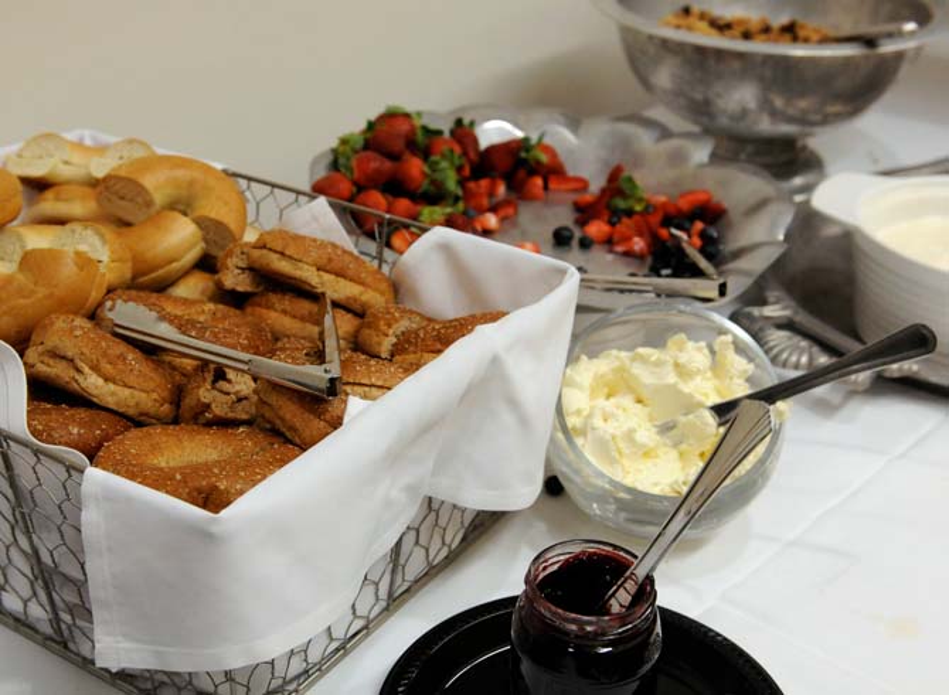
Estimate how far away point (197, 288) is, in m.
0.831
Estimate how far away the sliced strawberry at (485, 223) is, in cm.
121.5
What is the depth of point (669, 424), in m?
0.842
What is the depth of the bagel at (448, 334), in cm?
72.4
